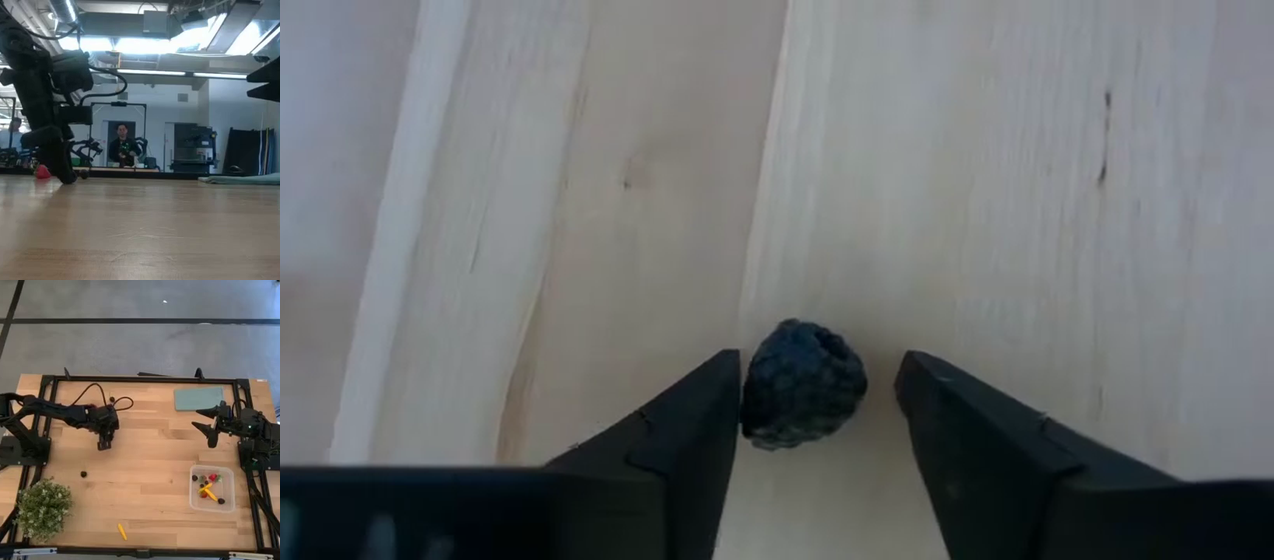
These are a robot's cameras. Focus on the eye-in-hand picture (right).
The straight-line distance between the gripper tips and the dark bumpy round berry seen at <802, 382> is 17 millimetres.
